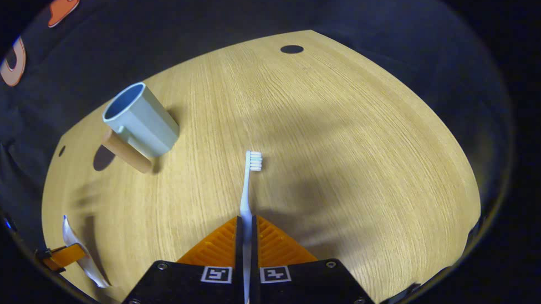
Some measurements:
<question>How far does the pale green cup @ [141, 120] lie from the point of view of this shot?
A: 4.3 centimetres
B: 17.4 centimetres
C: 34.8 centimetres
D: 8.7 centimetres</question>
<answer>B: 17.4 centimetres</answer>
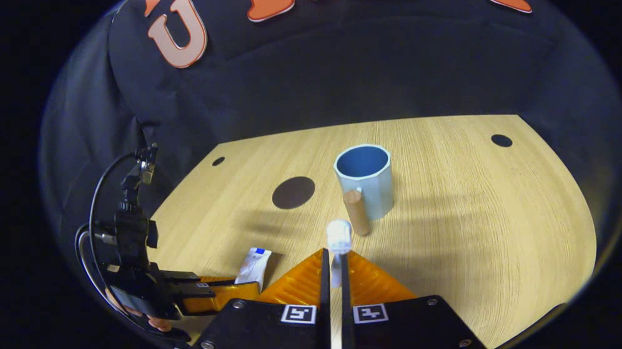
<question>How far does the coaster @ [293, 193] lie from the point of view of this shot?
A: 20.0 centimetres
B: 40.0 centimetres
C: 5.0 centimetres
D: 10.0 centimetres</question>
<answer>B: 40.0 centimetres</answer>
